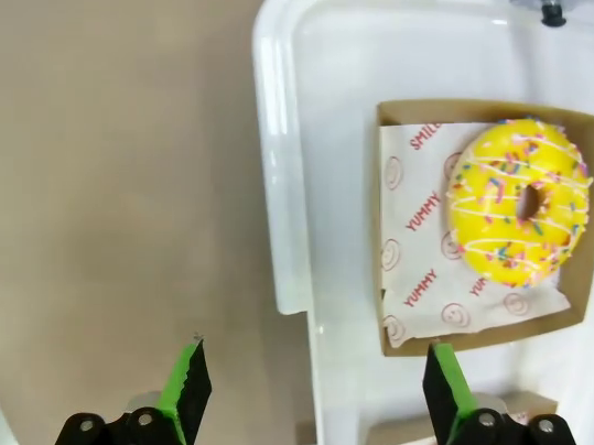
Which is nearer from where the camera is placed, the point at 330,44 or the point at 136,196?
the point at 330,44

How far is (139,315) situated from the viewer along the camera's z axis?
23.2cm

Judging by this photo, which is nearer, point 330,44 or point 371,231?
point 330,44

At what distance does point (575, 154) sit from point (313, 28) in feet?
0.518

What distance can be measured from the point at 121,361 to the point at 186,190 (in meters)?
0.124

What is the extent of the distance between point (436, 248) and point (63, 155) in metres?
0.228

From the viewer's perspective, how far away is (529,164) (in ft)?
0.596

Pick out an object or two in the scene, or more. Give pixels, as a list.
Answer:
- yellow sprinkled donut (517, 203)

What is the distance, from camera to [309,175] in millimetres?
213

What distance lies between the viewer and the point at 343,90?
0.669 feet

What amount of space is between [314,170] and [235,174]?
0.142ft

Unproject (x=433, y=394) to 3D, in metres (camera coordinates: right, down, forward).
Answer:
(0.044, 0.055, 0.117)

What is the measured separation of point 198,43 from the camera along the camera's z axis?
20.3cm

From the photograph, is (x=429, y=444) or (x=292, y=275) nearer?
(x=292, y=275)

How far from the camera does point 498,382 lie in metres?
0.245

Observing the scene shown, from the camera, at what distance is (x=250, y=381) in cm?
24.2

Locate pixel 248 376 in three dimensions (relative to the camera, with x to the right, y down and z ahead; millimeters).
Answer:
(-31, 97, 241)

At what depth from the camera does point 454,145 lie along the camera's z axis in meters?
0.212
